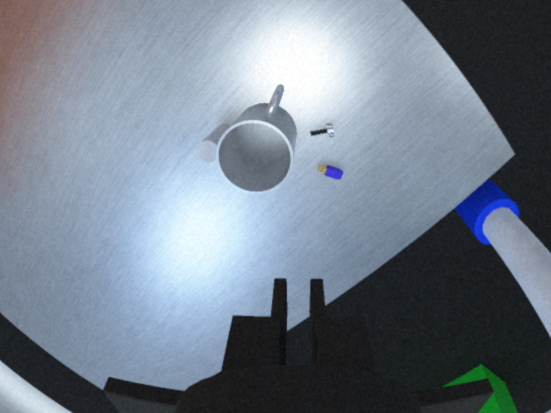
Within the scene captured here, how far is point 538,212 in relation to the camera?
4.092 feet

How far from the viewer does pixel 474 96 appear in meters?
0.384

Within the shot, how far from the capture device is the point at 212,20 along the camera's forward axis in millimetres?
377

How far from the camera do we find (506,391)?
1845 millimetres

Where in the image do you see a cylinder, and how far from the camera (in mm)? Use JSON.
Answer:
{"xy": [211, 143], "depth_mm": 375}

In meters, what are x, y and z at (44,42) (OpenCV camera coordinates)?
(-0.385, -0.259, 0.399)

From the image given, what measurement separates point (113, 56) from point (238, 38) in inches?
7.50

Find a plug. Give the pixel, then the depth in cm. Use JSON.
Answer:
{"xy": [330, 171], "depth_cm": 45.1}

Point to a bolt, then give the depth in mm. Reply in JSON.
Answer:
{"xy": [323, 131], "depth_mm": 423}

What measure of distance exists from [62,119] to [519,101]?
1489 mm

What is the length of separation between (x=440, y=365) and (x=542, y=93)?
1.774 metres

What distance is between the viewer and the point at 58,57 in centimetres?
41.0

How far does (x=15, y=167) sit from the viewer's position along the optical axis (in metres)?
0.515

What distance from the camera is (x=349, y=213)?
491 mm

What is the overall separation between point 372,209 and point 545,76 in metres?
1.198

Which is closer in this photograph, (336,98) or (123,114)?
(336,98)

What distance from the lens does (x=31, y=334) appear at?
0.804 meters

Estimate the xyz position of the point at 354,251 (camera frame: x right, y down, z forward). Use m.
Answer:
(0.129, 0.074, 0.524)

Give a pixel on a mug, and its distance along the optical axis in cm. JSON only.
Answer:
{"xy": [258, 147], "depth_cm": 45.2}
